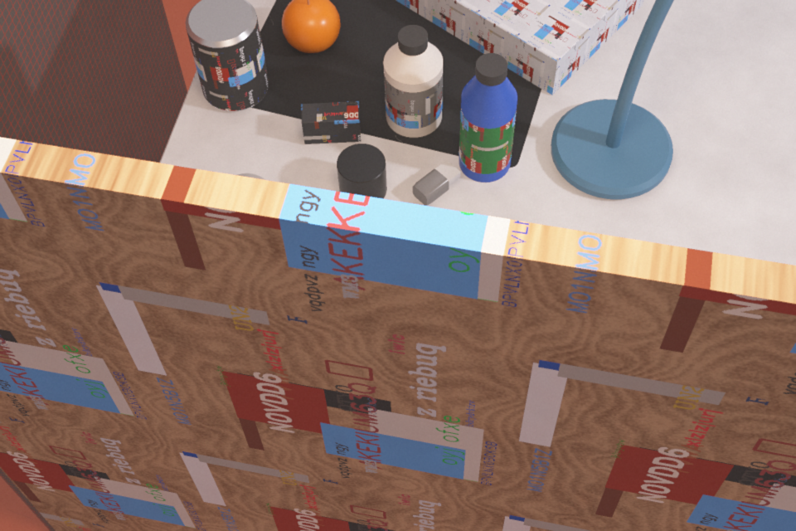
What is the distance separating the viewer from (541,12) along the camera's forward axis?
121.1 centimetres

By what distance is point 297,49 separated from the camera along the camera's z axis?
1248 mm

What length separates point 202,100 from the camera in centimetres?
122.9

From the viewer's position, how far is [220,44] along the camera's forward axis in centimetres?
112.7

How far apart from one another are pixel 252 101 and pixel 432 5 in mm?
234

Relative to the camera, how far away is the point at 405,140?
3.916 feet

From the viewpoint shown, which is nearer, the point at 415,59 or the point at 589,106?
the point at 415,59

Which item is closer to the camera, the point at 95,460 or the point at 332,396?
the point at 332,396

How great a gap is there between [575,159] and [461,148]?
120 mm

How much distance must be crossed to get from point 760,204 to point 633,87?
0.190m

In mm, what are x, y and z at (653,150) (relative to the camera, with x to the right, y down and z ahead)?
(267, -120, 1157)

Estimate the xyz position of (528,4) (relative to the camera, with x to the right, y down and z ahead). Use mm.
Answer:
(143, -286, 1218)

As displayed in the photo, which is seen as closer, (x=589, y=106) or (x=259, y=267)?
(x=259, y=267)

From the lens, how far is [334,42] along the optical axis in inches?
49.99

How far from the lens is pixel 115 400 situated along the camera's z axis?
76.2 cm

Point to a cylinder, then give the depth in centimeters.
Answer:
[362, 171], 111.6 centimeters

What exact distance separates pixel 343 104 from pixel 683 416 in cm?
65.9

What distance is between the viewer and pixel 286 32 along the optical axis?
1.231 m

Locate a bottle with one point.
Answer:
(413,84)
